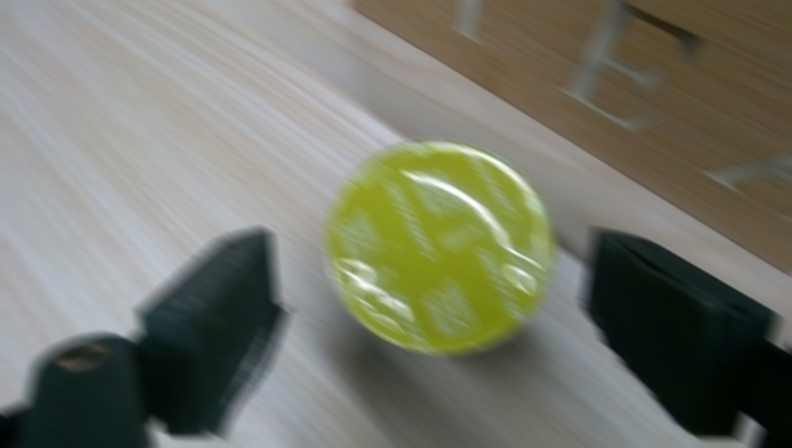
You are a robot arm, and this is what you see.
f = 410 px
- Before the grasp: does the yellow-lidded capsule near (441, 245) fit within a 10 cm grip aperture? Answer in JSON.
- {"answer": true}
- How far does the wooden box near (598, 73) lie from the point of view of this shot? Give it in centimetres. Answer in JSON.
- {"answer_cm": 11.6}
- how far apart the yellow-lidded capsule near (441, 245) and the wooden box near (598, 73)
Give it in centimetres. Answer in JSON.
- {"answer_cm": 7.2}
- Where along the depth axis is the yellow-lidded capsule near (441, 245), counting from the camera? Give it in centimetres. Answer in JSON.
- {"answer_cm": 9.3}
